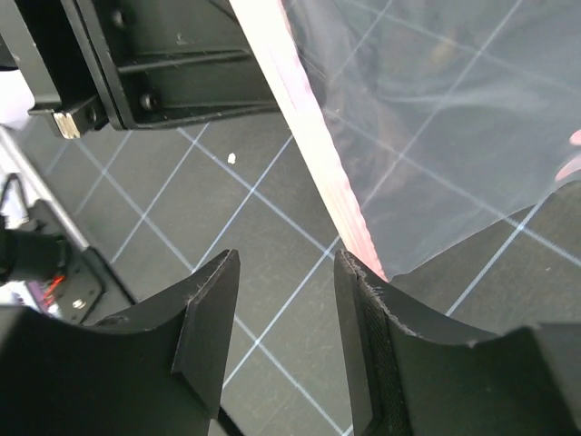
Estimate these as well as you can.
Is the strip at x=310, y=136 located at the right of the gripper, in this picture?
Yes
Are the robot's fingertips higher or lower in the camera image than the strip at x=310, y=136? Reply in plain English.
The robot's fingertips are lower in the camera image.
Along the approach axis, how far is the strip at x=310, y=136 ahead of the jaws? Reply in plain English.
Depth-wise, along the approach, the strip at x=310, y=136 lies in front of the fingers by 1.7 in.
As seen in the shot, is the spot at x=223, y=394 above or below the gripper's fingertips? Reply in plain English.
In the shot, the spot at x=223, y=394 is below the gripper's fingertips.
